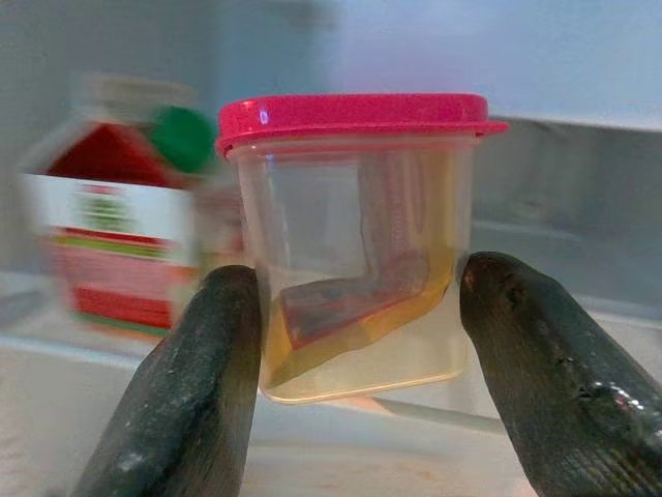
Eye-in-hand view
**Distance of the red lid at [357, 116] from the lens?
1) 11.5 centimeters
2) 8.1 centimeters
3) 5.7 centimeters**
2

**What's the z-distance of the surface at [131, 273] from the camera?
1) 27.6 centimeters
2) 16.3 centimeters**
2

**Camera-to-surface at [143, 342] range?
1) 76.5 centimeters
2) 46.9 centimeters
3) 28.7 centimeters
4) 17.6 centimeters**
4

